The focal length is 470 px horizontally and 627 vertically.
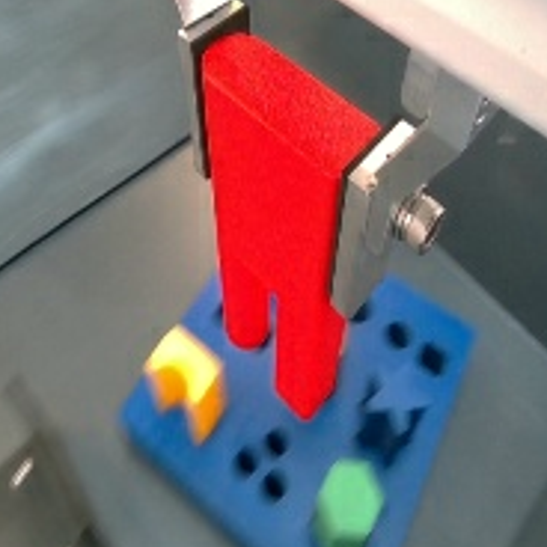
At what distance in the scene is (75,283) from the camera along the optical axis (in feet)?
1.645

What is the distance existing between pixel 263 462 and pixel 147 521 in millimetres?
113

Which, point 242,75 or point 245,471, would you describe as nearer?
point 242,75

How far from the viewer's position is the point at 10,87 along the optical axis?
1.681 feet

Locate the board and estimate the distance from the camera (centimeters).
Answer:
(263, 506), 34.5 centimeters

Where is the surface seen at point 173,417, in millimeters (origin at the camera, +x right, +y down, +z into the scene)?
(-82, 90, 378)

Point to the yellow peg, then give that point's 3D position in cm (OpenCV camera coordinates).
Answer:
(182, 373), at (-6.9, 5.7, 35.0)

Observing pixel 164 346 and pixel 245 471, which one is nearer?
pixel 164 346

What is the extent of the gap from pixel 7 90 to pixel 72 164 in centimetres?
8.8

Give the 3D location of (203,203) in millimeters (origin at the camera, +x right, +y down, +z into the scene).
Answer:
(-84, -62, 557)

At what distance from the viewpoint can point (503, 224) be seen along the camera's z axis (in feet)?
1.538

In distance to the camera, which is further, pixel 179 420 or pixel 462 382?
pixel 462 382

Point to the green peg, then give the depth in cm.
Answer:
(352, 509), 29.5 cm

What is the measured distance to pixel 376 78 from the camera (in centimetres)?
53.1

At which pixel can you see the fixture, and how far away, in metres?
(22, 530), 0.374 metres

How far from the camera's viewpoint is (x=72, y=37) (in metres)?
0.544

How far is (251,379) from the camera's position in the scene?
39.5 centimetres

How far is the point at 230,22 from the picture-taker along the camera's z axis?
0.457ft

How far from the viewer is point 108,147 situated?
22.07 inches

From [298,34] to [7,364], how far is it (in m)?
0.442

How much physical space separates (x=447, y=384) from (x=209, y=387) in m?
0.203
